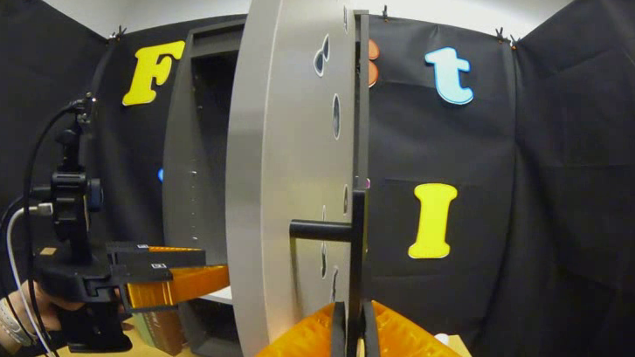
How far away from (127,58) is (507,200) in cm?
75.5

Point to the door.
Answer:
(282, 144)

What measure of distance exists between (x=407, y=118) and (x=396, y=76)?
74 mm

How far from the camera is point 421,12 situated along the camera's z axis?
382mm

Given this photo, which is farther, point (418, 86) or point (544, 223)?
point (418, 86)

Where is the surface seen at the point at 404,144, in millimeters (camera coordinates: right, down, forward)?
(118, -53, 368)

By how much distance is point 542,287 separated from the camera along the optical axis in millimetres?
264

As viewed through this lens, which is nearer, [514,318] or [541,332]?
[541,332]

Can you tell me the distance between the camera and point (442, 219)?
36.4 cm

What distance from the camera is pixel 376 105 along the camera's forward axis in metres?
0.370

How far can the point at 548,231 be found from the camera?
274 millimetres

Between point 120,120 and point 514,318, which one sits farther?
point 120,120

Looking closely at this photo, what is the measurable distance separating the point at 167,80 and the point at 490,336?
0.755 metres

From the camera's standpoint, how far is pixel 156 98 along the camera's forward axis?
1.405ft

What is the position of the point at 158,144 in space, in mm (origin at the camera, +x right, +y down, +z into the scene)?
(-276, -65, 429)

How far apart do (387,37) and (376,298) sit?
1.466ft

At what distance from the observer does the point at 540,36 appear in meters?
0.274

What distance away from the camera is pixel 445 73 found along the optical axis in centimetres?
36.5
